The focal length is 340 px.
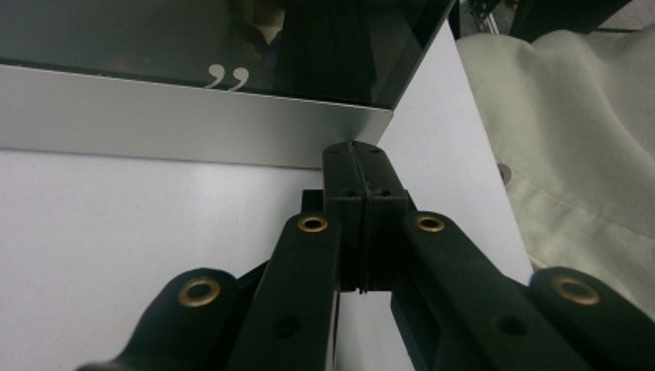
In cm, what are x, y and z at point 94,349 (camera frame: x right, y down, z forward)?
(-5.6, 3.9, 8.0)

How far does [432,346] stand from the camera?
0.07 meters

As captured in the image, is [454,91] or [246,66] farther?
[454,91]

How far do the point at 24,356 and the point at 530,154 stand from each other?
0.736 feet

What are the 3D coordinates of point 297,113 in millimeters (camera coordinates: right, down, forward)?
(-7, -18, 86)

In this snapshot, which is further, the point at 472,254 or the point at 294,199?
the point at 294,199

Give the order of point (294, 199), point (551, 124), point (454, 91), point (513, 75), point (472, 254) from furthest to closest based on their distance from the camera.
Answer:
1. point (513, 75)
2. point (551, 124)
3. point (454, 91)
4. point (294, 199)
5. point (472, 254)

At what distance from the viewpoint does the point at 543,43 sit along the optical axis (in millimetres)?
246

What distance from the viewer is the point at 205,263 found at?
0.09m

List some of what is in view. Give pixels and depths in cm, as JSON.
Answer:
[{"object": "pale sleeve", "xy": [582, 155], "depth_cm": 18.1}]

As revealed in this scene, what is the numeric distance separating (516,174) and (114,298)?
0.622 ft

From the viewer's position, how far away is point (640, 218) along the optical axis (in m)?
0.16

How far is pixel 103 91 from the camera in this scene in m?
0.08

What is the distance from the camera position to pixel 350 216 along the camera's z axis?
0.250 feet

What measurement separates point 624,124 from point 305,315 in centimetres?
22.9

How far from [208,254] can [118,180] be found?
3.3 cm

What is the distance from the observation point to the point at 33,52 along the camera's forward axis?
72mm

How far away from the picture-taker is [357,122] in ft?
0.30
